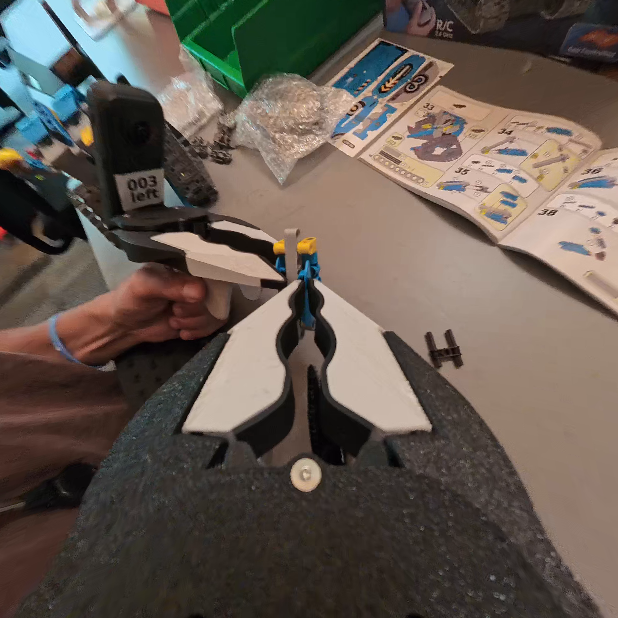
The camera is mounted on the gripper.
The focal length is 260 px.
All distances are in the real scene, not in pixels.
The Euclidean distance from the spot at pixel [120, 309] to the spot at pixel [238, 412] measures 222 millimeters.
Measured from the camera, the spot at pixel [147, 369] is 282 millimeters away.
The estimated depth of the spot at pixel [238, 412] from the camera is 67 millimeters.
The estimated depth of the spot at pixel [343, 223] from the camera is 295 millimeters.
The image puts the spot at pixel [15, 9] at a depth of 975 millimeters.
In camera coordinates, the spot at pixel [475, 18] has a depth of 297 millimeters.
